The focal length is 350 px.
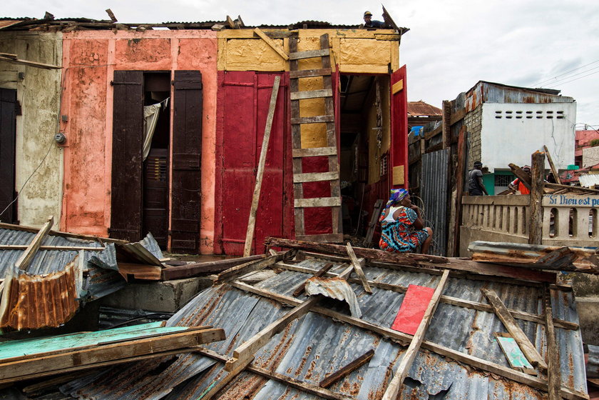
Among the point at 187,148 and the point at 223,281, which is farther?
the point at 187,148

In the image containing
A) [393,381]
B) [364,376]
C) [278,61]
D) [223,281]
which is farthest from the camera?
[278,61]

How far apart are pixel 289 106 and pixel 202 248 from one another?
3193 mm

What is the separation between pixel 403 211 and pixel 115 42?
6.28 metres

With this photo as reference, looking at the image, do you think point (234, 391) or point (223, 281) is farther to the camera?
point (223, 281)

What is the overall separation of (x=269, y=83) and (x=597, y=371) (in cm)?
613

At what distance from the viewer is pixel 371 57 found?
6.77 m

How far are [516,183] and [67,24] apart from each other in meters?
10.6

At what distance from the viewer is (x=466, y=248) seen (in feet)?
22.2

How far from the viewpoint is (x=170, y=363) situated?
2.91 meters

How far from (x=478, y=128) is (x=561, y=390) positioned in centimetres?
1040

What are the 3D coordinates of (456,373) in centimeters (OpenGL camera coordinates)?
(107, -118, -241)

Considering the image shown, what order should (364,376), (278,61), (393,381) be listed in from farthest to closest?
(278,61)
(364,376)
(393,381)

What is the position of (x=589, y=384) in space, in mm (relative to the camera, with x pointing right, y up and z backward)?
(2283, -1451, -2783)

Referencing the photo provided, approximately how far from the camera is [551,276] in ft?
10.2

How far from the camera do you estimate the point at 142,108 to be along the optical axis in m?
6.87

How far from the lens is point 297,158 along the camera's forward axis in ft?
21.4

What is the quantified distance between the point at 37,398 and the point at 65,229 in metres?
5.26

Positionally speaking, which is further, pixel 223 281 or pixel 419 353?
pixel 223 281

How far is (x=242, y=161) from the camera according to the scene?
6805 millimetres

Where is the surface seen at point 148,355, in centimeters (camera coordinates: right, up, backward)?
(-113, -116, -264)

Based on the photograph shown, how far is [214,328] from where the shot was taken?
2.80 m

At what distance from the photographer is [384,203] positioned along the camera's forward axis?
25.1ft
